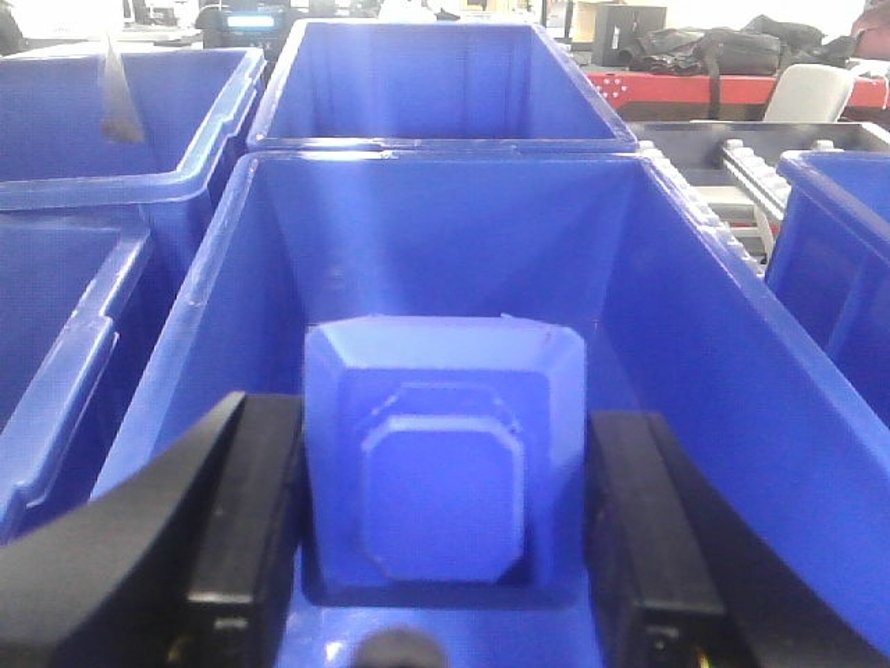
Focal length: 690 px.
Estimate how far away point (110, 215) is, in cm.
47.4
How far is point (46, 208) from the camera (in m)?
0.47
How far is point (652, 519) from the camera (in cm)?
8.3
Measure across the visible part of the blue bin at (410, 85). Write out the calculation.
True span ≈ 34.3 cm
Opposite edges: (270, 85), (593, 86)
Apparent span = √((593 − 270)² + (86 − 85)²) = 323 px
